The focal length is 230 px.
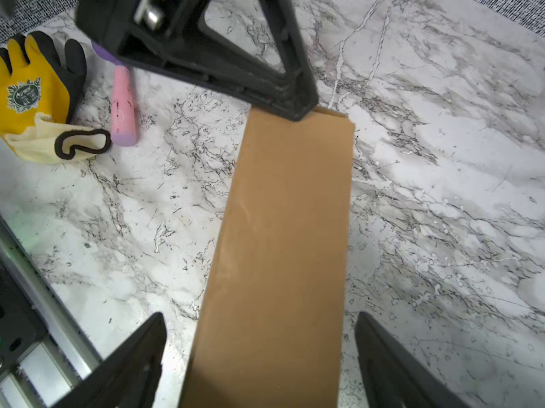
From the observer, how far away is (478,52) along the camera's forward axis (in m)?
0.355

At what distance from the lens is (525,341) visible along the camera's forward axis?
0.237 m

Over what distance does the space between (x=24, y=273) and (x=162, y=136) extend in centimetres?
18.7

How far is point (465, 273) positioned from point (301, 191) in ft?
0.836

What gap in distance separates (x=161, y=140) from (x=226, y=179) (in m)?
0.093

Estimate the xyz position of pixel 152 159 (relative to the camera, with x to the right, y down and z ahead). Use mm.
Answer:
(-142, -49, 264)

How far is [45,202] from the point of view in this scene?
0.240 m

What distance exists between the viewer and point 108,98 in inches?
11.20

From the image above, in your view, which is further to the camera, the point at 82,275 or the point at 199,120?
the point at 199,120

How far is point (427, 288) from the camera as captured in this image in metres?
0.245

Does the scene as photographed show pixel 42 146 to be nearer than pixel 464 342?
Yes

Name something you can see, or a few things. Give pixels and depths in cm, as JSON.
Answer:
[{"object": "yellow-and-black glove", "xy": [30, 102], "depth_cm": 24.5}, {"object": "paper box", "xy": [285, 230], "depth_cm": 9.4}, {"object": "pink cylinder", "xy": [123, 105], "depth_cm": 25.7}]

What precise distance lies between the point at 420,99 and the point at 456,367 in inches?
11.65

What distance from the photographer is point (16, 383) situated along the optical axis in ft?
0.639

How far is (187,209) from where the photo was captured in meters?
0.250

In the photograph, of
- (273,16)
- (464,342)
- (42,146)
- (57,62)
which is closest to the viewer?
(273,16)

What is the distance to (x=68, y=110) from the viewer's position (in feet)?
0.856

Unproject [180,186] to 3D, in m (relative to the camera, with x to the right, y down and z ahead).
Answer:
(-0.106, -0.019, 0.257)
